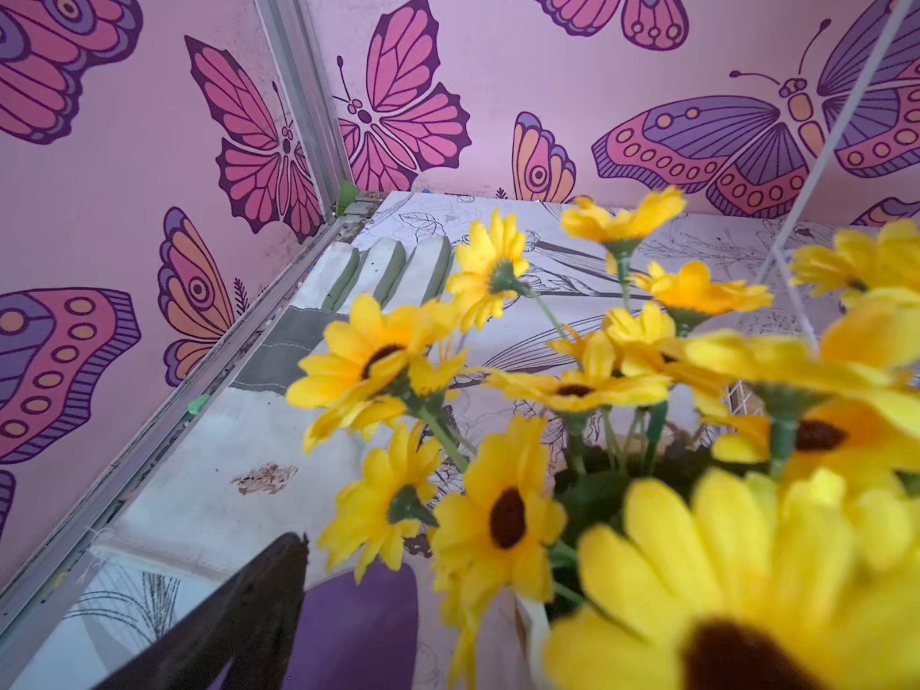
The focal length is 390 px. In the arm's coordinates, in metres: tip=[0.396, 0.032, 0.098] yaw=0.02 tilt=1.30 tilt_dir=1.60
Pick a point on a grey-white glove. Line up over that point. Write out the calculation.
Grey-white glove: at (381, 268)
Where the gripper would land: (502, 644)
Error right in the image: about -0.098 m
Error up in the image: about 0.236 m
Image right, in the arm's axes = (cos(yaw), sin(yaw)) = (cos(0.02), sin(0.02)) = (1.000, 0.020)
Image up, in the arm's axes = (-sin(yaw), cos(yaw)) = (-0.020, 1.000)
Move = error right * image right + error up * image up = -0.098 * (1.000, 0.020) + 0.236 * (-0.020, 1.000) = (-0.103, 0.234) m
Goal = tip + move = (0.396, 0.032) + (-0.103, 0.234) = (0.293, 0.266) m
Distance to move = sqrt((-0.103)^2 + 0.234^2) = 0.256 m
Lined up already (within 0.02 m)? 0.256 >= 0.02, so no
